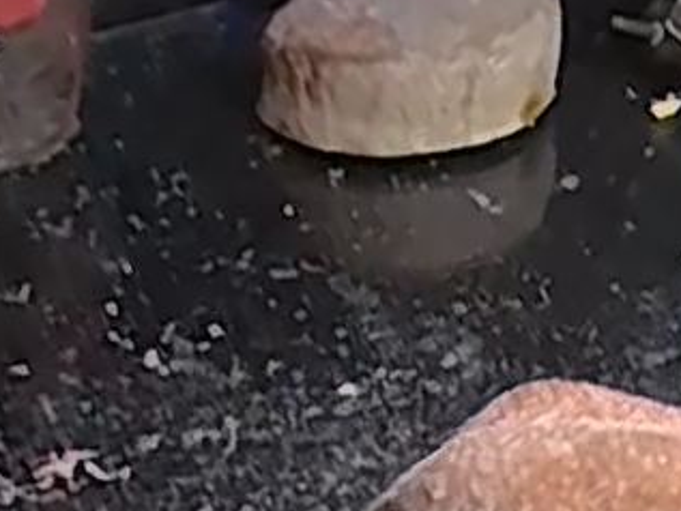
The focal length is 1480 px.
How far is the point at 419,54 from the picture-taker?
0.41 meters

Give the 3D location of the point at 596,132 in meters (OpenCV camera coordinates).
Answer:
(0.077, -0.037, 0.441)

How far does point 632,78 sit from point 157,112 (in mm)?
148

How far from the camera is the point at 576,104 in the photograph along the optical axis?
17.69 inches

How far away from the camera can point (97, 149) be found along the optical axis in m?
0.46

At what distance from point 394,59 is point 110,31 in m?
0.13

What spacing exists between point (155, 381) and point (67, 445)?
0.097 feet

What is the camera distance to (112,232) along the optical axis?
0.42 meters

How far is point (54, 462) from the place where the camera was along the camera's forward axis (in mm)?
339

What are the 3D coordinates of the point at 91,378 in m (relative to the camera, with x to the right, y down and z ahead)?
(-0.060, 0.030, 0.366)

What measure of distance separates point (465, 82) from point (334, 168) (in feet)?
0.15

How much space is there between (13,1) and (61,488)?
138 mm

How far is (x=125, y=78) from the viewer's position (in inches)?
19.21

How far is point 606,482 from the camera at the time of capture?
0.11m

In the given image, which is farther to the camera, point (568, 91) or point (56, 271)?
point (568, 91)

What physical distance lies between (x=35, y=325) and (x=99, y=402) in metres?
0.04

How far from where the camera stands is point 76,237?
0.42 m

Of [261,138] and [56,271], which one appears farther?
[261,138]

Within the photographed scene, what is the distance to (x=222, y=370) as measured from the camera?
0.36m

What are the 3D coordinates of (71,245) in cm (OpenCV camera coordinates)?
(-7.2, -0.3, 41.1)
